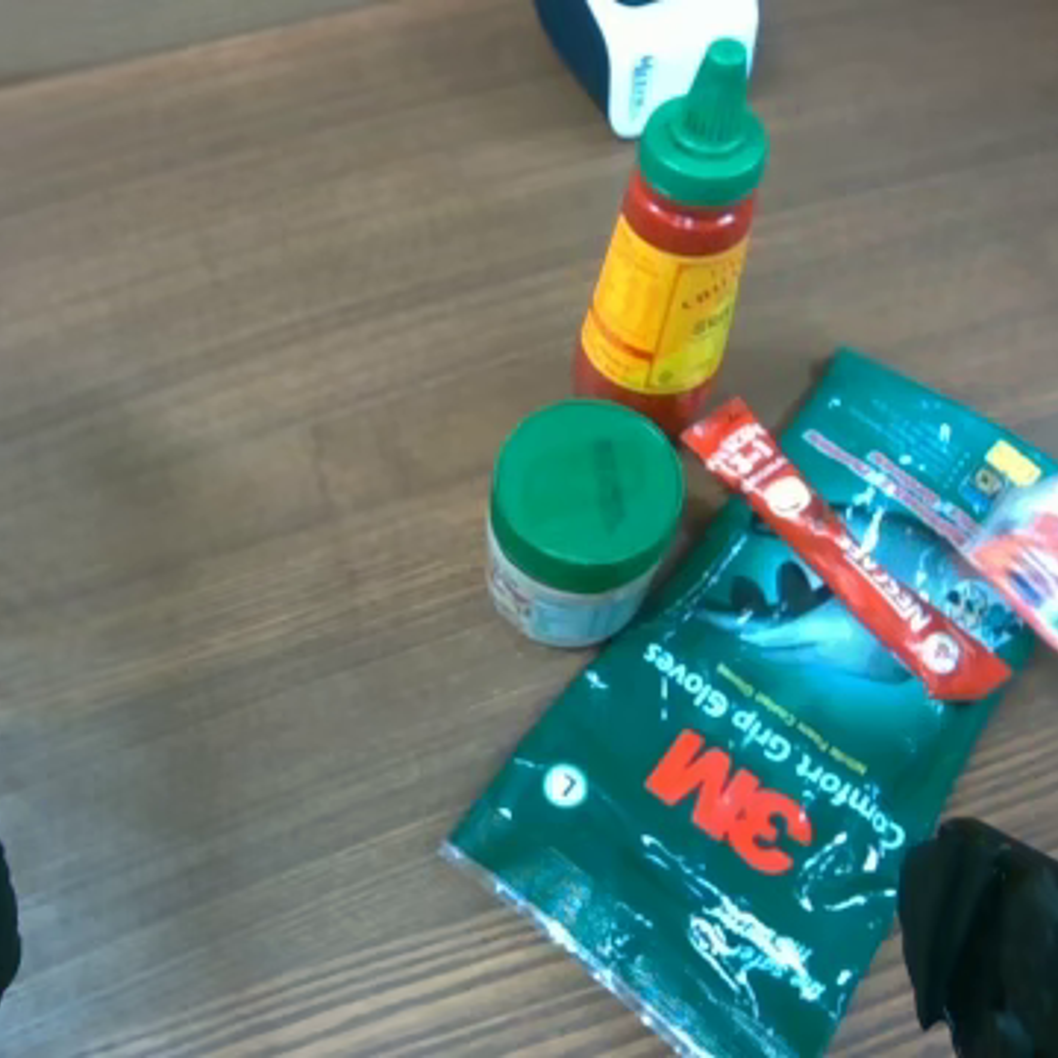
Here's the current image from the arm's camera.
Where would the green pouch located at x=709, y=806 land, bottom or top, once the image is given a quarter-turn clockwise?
Bottom.
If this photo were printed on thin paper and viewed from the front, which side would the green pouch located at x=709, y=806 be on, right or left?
Right.
